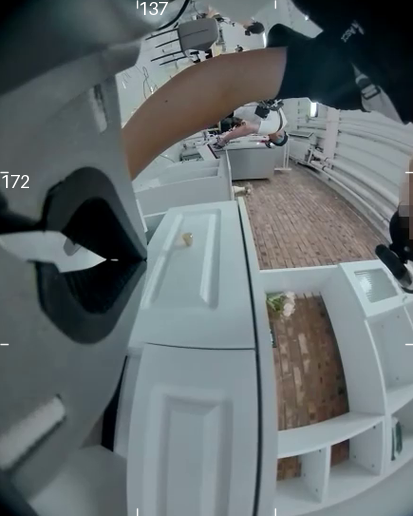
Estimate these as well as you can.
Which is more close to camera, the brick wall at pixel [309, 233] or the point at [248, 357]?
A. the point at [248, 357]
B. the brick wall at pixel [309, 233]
A. the point at [248, 357]
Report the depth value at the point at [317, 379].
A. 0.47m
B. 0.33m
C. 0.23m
A. 0.47m
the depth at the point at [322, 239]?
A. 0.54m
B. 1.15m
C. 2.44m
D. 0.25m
B. 1.15m
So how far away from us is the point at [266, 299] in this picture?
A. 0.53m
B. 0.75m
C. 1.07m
B. 0.75m
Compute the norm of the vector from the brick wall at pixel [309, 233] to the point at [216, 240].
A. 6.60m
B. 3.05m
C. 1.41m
C. 1.41m
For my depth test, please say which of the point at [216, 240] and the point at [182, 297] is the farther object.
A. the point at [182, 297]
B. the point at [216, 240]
B. the point at [216, 240]
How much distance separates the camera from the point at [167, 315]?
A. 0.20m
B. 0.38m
A. 0.20m
